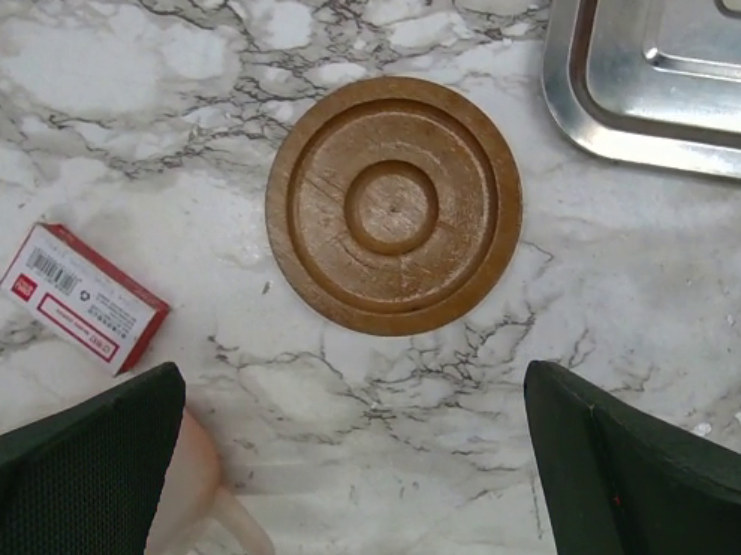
A vertical line starts at the photo's centre and slides sideways. To cross the cup before reaching a side edge, which way should it slide, right or left? left
Dragging the cup to the right in the image: away from the centre or toward the centre? toward the centre
